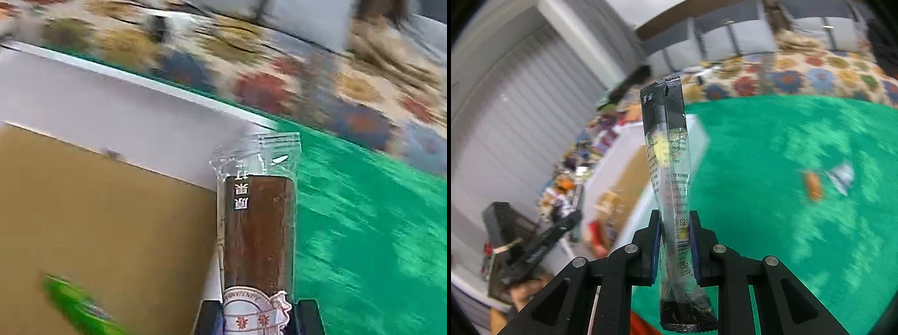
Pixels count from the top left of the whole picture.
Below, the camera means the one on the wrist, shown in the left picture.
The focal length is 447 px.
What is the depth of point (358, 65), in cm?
127.2
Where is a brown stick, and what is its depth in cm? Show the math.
Location: (257, 261)
Opposite edges: (223, 313), (291, 314)
Apparent size = √((291 - 223)² + (314 - 313)²) = 68 px
Real size ≈ 1.7 cm
Depth = focal length · real size / apparent size = 447 · 1.7 / 68 = 11.2 cm
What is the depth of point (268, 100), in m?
0.940
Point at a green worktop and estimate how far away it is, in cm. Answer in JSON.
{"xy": [396, 253], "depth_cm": 53.5}
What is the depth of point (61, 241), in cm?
38.0
